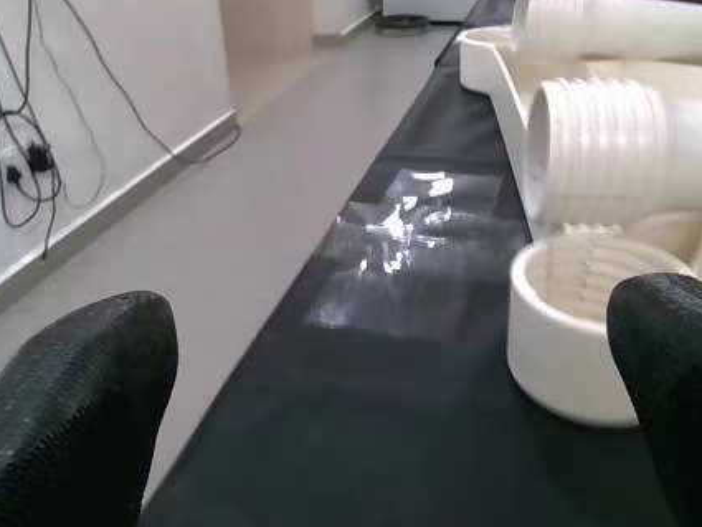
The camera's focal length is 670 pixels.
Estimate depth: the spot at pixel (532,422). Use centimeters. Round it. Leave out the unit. 20
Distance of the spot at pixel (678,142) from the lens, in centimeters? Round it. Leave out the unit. 18
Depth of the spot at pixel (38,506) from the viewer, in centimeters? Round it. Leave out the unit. 6
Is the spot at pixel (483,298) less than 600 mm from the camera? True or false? True
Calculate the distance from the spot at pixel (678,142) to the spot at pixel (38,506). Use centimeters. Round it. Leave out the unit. 18
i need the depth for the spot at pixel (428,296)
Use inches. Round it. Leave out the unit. 10
